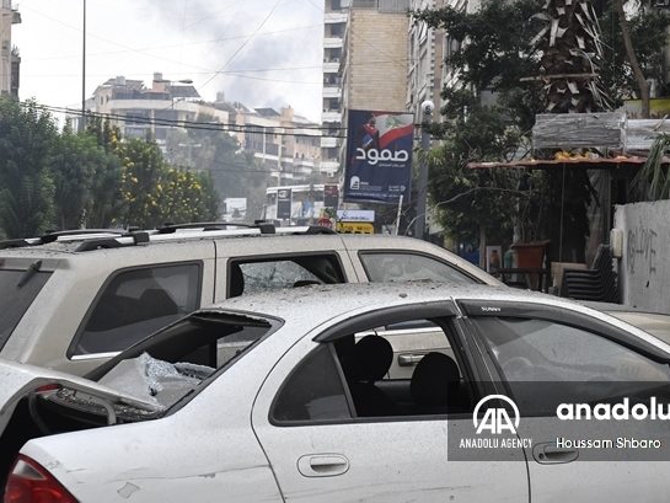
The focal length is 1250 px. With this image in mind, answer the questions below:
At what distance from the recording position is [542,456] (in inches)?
188

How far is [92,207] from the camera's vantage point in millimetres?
67183

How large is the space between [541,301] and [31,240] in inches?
137

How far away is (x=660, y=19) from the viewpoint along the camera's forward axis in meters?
26.1

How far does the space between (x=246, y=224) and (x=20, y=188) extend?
51446 millimetres

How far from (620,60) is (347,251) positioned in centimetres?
2015

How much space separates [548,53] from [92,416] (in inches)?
551

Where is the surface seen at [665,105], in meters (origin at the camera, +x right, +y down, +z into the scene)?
(6.69, -2.95, 25.30)

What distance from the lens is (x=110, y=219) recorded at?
71792 millimetres

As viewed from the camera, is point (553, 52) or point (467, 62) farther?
point (467, 62)

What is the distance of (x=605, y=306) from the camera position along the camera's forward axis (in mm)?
8226

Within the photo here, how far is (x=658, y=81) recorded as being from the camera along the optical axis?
27291 mm

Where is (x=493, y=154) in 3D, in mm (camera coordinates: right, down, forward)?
(3224, -1971, 25459)

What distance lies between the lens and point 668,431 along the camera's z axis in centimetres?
500

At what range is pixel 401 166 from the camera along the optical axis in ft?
77.7

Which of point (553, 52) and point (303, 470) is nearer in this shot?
point (303, 470)

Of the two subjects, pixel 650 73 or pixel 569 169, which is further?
pixel 650 73

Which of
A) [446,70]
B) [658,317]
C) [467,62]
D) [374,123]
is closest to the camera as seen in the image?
[658,317]

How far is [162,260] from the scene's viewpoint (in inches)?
255

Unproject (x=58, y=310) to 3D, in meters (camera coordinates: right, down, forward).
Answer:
(-1.35, 0.29, 6.10)

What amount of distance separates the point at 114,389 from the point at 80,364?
0.94 m

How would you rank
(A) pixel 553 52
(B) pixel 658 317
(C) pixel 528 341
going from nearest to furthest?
(C) pixel 528 341, (B) pixel 658 317, (A) pixel 553 52

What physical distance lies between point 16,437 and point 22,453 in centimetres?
81
